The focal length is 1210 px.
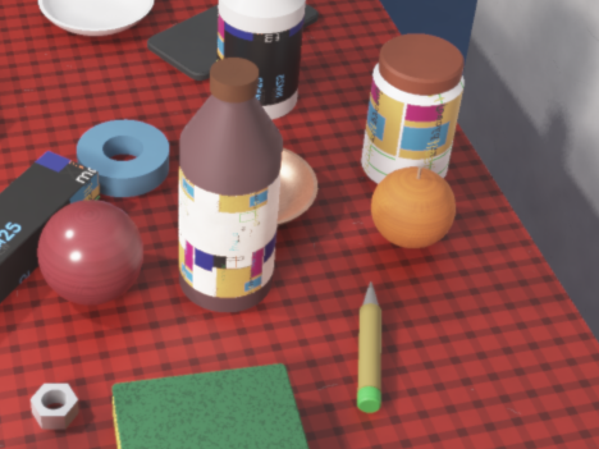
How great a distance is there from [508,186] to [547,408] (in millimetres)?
551

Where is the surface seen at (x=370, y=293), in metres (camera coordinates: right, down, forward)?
(0.049, 0.048, 0.850)

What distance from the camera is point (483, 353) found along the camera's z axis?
2.727 ft

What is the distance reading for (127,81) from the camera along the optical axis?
1.030 metres

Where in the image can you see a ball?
[90,252]

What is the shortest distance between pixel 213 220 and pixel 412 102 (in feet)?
0.624

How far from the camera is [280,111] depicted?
1005 millimetres

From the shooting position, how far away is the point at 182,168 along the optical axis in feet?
2.557

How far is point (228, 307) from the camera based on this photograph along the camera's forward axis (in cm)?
83.8

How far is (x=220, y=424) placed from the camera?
730 millimetres

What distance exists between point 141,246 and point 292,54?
0.238 metres

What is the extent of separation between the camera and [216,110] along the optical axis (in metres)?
0.749

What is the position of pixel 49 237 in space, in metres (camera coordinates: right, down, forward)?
(-0.167, 0.009, 0.799)

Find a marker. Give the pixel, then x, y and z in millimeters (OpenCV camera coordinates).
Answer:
(370,353), at (47, 85, 804)

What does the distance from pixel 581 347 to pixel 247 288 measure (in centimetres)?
23.1

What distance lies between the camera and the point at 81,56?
41.42 inches
